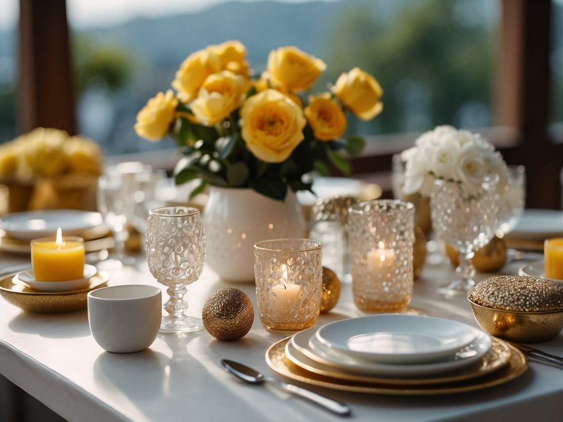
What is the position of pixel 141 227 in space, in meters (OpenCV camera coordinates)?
(-0.31, 0.04, 1.58)

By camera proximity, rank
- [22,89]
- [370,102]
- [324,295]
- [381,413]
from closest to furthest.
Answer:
[381,413]
[324,295]
[370,102]
[22,89]

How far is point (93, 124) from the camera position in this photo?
3505 mm

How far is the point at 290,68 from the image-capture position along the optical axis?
1321 mm

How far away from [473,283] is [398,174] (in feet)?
1.16

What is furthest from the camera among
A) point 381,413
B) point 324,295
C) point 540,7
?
point 540,7

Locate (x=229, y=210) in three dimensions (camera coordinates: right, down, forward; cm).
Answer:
(-10, 0, 135)

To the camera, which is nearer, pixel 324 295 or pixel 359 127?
pixel 324 295

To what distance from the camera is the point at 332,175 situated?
3622 millimetres

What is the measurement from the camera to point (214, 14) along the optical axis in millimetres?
3968

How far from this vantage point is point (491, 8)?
500 cm

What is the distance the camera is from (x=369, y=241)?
3.86 ft

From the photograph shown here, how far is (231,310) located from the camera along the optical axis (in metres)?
0.99

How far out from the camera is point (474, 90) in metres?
6.61

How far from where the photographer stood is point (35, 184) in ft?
6.88

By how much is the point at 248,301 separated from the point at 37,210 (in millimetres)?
1260

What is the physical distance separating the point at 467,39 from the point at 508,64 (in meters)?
2.34

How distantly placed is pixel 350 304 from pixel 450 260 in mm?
358

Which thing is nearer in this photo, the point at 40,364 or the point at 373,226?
the point at 40,364

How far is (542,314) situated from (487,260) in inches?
17.6

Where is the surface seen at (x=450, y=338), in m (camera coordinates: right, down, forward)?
(0.21, 0.16, 0.89)

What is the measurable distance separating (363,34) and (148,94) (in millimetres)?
3398

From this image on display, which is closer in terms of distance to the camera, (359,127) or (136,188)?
(136,188)
